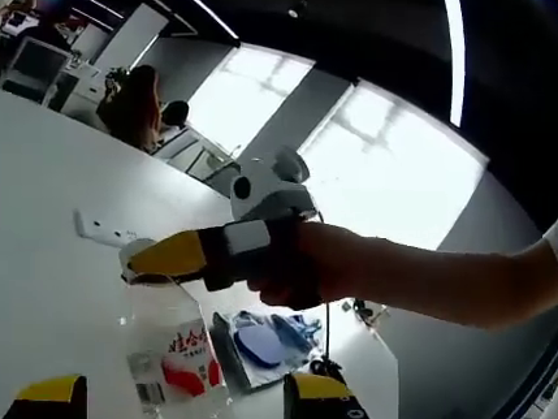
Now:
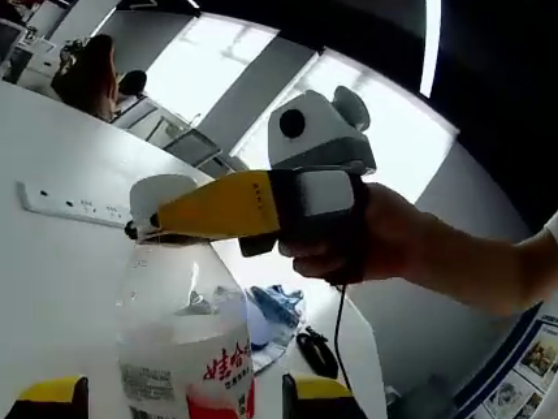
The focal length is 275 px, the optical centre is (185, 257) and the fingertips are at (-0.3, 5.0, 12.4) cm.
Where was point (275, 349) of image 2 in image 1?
[285, 369]
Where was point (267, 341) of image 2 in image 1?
[279, 361]
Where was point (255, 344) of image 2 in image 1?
[266, 361]
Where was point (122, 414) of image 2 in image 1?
[132, 392]
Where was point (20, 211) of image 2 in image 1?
[75, 237]
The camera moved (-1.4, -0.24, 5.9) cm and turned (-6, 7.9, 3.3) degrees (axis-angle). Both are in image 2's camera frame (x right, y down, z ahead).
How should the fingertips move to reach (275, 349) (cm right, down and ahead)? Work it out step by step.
Match in image 1: (285, 369)
Lens distortion: too large to triangulate
Estimated depth: about 33.7 cm
Right of the camera: about 11.9 cm
Down from the camera: about 12.3 cm
From the fingertips = (right, down, depth) - fingertips = (11.9, 12.3, 33.7) - (-0.3, 5.0, 12.4) = (12.2, 7.3, 21.3) cm
Between the fingers? no
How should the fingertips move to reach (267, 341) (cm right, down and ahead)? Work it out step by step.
Match in image 1: (279, 361)
Lens distortion: too large to triangulate
Estimated depth: about 33.4 cm
Right of the camera: about 10.6 cm
Down from the camera: about 11.0 cm
From the fingertips = (right, down, depth) - fingertips = (10.6, 11.0, 33.4) - (-0.3, 5.0, 12.4) = (10.9, 6.0, 21.0) cm
Between the fingers? no
